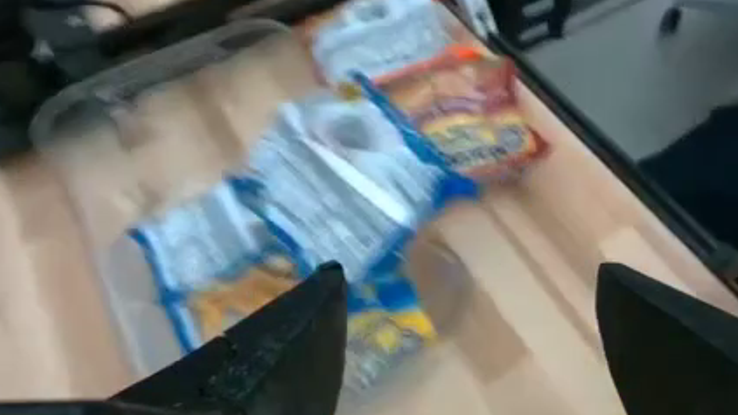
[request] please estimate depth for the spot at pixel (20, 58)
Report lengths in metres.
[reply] 0.403m
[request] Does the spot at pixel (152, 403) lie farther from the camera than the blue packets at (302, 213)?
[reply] no
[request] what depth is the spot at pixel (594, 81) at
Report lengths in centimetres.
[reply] 155.6cm
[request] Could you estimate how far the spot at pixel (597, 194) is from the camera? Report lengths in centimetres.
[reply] 40.9cm
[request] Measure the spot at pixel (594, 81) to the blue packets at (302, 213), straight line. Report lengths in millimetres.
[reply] 1446mm
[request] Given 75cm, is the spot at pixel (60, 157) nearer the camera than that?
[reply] yes
